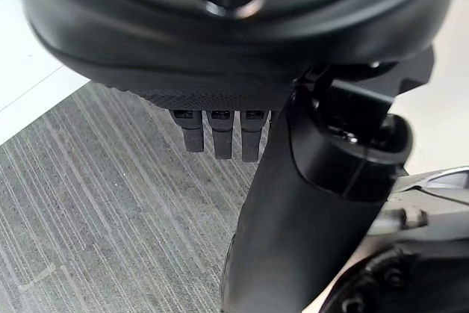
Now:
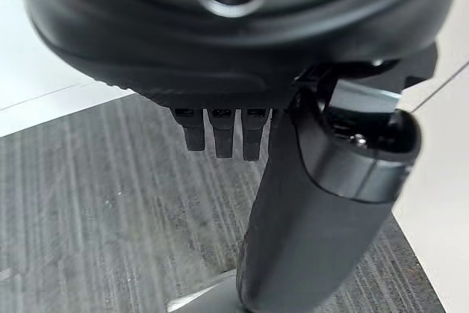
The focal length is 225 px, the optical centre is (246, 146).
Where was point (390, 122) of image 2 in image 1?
on the gripper
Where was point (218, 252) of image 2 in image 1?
[228, 200]
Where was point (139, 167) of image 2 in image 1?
[134, 146]
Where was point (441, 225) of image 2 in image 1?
[417, 128]
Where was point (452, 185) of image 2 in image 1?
[421, 91]
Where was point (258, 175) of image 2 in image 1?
hidden
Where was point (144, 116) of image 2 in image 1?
[120, 95]
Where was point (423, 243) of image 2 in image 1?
hidden
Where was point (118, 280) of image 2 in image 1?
[150, 244]
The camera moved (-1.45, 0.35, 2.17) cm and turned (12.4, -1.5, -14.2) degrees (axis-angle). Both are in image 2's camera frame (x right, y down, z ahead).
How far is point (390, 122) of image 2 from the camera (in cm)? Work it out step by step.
Match in image 1: it moves with the camera, so can't triangulate
Depth ≈ 6.3 cm
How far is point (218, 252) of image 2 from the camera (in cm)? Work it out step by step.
Match in image 1: (228, 200)
Lens distortion: small
Corrected for the turn = (228, 200) rotated by (-12.4, 1.5, 14.2) degrees = (213, 248)
Parallax in x = 213 − 218 = -5 px, too small to triangulate
Depth ≈ 52.4 cm
